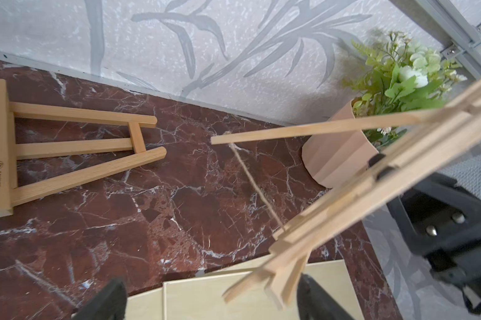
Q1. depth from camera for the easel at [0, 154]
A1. Its depth is about 0.271 m.

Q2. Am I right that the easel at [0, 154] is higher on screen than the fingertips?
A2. Yes.

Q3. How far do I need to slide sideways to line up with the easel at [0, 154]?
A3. Around 0.271 m left.

